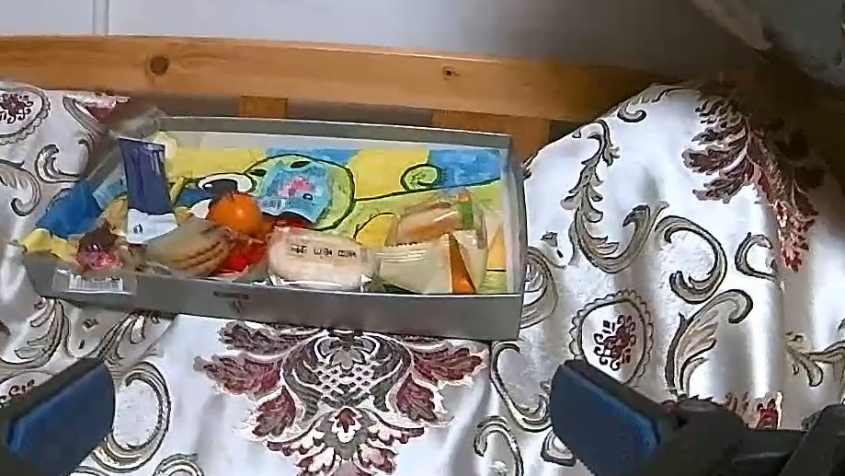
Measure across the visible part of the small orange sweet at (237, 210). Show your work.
Real size ~ 4.4 cm
Edges: (213, 200), (268, 224)
Apparent size = sqrt((268 - 213)**2 + (224 - 200)**2) = 60 px
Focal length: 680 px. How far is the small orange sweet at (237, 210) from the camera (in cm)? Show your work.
Depth = focal length * real size / apparent size = 680 * 4.4 / 60 = 49.9 cm
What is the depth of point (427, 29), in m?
0.691
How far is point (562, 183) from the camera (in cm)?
52.3
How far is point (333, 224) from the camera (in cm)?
53.4
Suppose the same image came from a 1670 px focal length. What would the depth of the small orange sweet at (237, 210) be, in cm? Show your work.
Depth = focal length * real size / apparent size = 1670 * 4.4 / 60 = 122.5 cm
